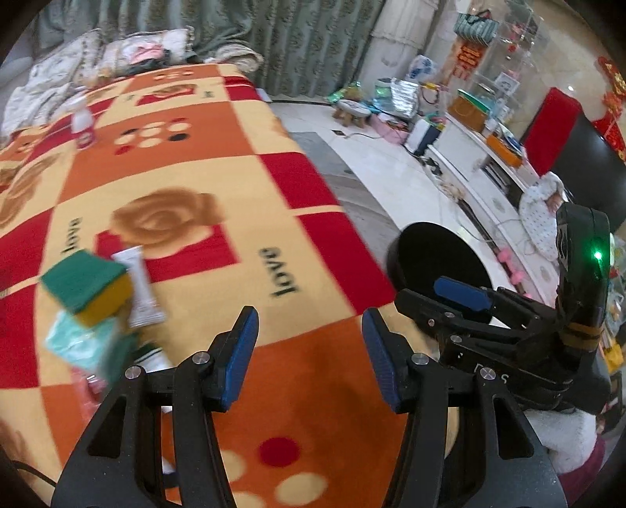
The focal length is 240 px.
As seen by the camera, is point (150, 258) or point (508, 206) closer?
point (150, 258)

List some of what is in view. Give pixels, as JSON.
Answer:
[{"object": "sponge", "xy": [88, 283]}]

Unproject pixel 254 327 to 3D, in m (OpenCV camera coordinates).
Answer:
(-0.026, 0.034, 0.108)

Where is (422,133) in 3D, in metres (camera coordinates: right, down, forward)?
(0.875, -0.949, 1.557)

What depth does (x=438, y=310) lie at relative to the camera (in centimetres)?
14.8

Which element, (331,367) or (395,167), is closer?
(331,367)

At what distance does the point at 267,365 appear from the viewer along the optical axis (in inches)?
7.17

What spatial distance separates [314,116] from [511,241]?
5.543 feet

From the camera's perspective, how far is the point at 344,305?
0.231 meters

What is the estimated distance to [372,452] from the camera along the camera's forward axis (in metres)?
0.151

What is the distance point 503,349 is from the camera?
0.293 feet

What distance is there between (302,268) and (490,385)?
203 millimetres

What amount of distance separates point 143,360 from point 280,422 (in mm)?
116

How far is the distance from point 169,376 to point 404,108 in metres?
2.175

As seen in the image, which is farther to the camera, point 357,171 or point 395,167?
point 395,167

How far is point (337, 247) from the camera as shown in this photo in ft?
0.889

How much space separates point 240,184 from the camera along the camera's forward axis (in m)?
0.295

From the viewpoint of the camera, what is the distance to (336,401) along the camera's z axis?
6.91 inches
